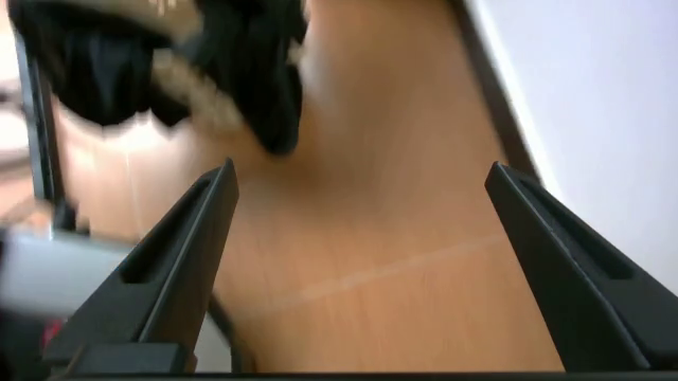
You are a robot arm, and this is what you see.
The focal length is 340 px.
point <65, 123> z-depth: 0.714 meters
depth at point <31, 116>: 0.692 meters
point <47, 158> z distance from camera: 0.684 meters
distance camera to point <237, 152>: 0.734 meters
measured depth of point <145, 185>: 0.688 meters
range to point <136, 160>: 0.700 meters
point <41, 188> depth value: 0.674 meters
direct distance point <41, 188>–point <31, 116>: 0.153 meters
